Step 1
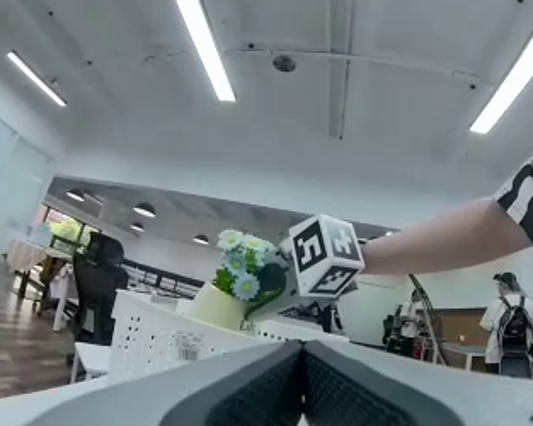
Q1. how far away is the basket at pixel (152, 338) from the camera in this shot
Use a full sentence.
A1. Judging by eye, the basket at pixel (152, 338) is 0.32 meters from the camera.

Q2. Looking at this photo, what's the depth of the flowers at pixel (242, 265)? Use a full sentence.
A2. The range from the camera to the flowers at pixel (242, 265) is 0.36 meters.

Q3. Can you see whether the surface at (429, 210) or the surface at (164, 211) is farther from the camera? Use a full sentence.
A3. In this photo, of the surface at (429, 210) and the surface at (164, 211), the more distant one is the surface at (164, 211).

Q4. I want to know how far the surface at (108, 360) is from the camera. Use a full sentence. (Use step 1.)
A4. Measured from the camera, the surface at (108, 360) is 1.26 meters away.

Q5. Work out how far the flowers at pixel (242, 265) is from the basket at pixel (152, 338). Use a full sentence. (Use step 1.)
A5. The actual distance between the flowers at pixel (242, 265) and the basket at pixel (152, 338) is close to 0.16 meters.

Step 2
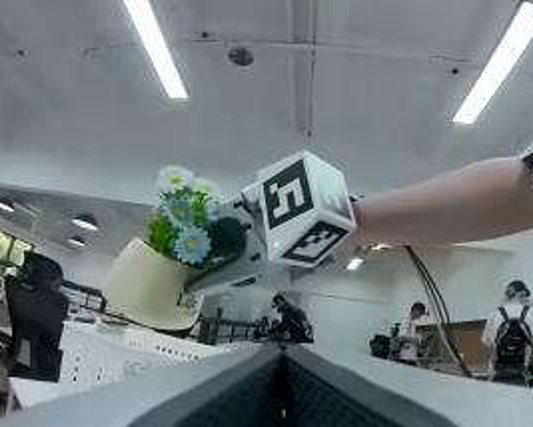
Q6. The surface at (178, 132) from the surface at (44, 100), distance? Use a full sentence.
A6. A string stretched from the surface at (178, 132) to the surface at (44, 100) would measure 2.67 meters.

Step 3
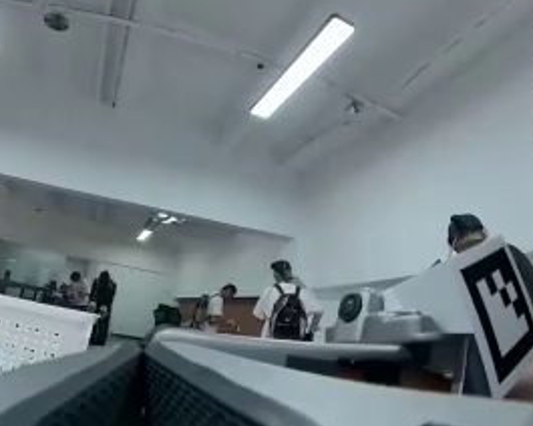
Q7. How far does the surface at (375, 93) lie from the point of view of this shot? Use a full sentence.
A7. From the lens, the surface at (375, 93) is about 3.41 meters away.

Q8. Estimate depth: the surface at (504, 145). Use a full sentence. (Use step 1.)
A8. Looking through the camera, the surface at (504, 145) is about 2.43 meters away.

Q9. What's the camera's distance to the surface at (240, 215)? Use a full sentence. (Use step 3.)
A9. The range from the camera to the surface at (240, 215) is 3.91 meters.

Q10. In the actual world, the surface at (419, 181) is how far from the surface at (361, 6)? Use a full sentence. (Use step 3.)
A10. The distance of the surface at (419, 181) from the surface at (361, 6) is about 1.63 meters.

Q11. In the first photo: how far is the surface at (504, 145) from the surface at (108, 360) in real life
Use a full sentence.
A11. From the surface at (108, 360) to the surface at (504, 145) it is 4.48 meters.

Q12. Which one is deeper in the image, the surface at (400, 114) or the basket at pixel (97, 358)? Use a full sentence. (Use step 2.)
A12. Seen from the camera, of the basket at pixel (97, 358) and the surface at (400, 114) the further one is the surface at (400, 114).

